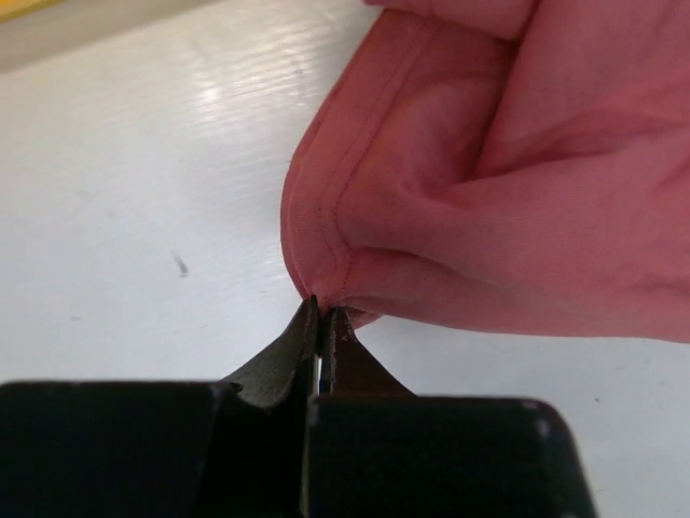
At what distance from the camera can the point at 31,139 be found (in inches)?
7.38

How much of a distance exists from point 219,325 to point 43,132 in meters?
0.12

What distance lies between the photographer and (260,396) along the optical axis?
70 mm

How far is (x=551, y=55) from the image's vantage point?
0.16 m

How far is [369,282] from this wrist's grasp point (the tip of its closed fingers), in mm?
29

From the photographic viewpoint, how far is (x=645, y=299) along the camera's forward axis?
0.19 metres

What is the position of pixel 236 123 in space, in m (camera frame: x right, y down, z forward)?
(-0.047, -0.060, 0.183)

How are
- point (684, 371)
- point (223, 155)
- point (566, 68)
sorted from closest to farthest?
1. point (566, 68)
2. point (223, 155)
3. point (684, 371)

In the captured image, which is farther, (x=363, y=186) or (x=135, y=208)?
(x=135, y=208)

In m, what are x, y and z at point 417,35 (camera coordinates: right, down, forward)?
(0.030, -0.091, 0.169)

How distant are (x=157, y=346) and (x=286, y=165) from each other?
0.409ft

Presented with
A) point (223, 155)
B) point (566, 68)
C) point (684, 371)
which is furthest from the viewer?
point (684, 371)

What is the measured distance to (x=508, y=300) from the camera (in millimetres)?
183

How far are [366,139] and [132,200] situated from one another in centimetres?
11.3

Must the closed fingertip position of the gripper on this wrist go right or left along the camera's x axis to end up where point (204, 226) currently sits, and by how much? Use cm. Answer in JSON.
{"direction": "left", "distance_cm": 6.1}

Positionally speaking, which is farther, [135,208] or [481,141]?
[135,208]

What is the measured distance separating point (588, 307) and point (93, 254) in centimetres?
23.6

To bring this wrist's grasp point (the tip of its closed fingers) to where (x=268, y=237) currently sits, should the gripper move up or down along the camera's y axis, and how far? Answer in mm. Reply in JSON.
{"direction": "up", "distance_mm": 29}

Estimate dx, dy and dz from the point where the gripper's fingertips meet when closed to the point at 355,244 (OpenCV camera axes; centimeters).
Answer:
(1.1, -2.5, 2.7)

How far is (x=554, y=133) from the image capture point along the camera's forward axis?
16.8cm

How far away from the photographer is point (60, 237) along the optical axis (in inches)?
8.11

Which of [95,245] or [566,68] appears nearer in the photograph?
[566,68]

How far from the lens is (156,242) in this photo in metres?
0.21

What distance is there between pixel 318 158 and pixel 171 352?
137mm

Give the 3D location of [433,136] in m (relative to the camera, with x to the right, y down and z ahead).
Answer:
(0.037, -0.051, 0.172)

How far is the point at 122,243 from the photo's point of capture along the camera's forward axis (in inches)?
8.14
